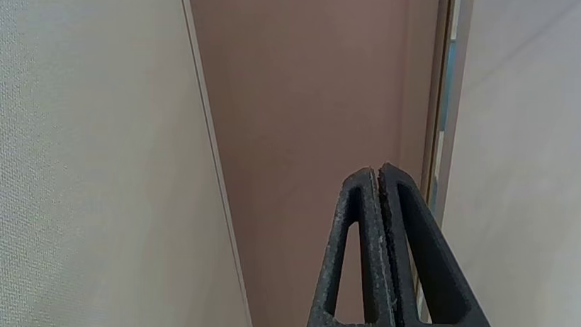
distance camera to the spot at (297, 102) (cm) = 64.6
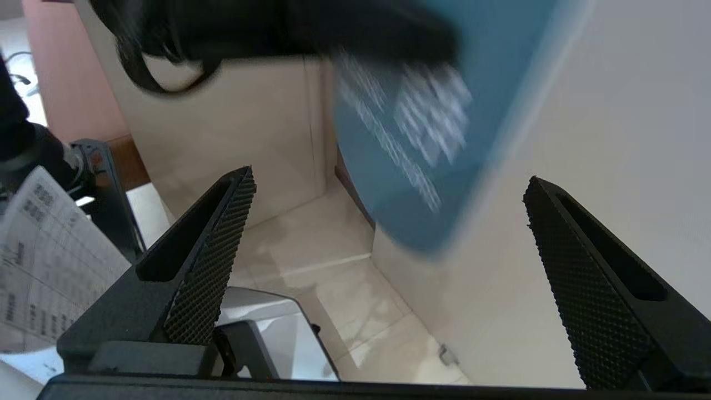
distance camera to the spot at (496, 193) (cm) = 46.9
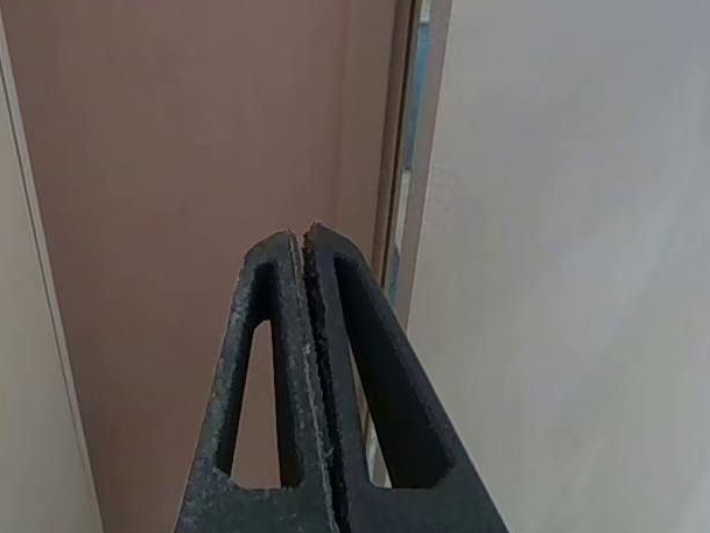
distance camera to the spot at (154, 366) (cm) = 75.8
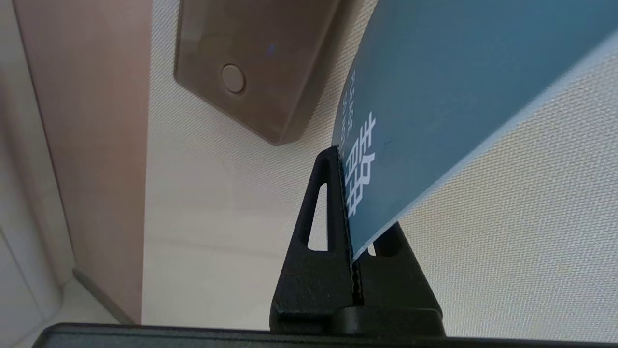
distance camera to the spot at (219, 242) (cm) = 23.8
